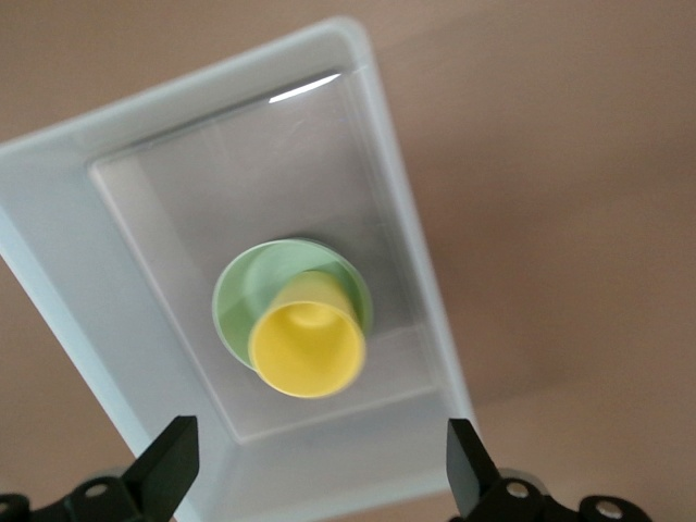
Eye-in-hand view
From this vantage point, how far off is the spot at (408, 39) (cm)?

29.9 centimeters, roughly.

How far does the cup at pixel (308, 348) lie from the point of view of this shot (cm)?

About 32.7 centimeters from the camera.

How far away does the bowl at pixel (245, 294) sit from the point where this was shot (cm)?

Somewhere near 36.3 centimeters.

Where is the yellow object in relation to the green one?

The yellow object is resting in the green one.

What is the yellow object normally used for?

It looks like a cup, which is normally used for holding drinks.

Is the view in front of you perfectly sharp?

No, the image looks somewhat soft and blurry.

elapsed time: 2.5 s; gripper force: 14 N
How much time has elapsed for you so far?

2.5 s

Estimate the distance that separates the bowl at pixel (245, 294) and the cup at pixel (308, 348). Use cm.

I'd say 7.9 centimeters.

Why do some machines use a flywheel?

A flywheel stores rotational energy and helps keep a machine's speed steady.

